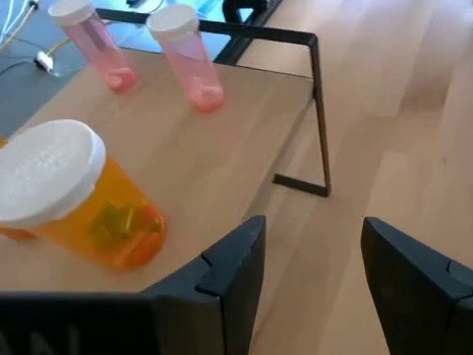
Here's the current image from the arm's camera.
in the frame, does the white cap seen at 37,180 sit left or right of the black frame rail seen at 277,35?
left

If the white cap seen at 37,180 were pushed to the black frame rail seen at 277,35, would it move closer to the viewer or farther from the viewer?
farther

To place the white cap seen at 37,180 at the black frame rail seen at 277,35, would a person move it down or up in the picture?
up

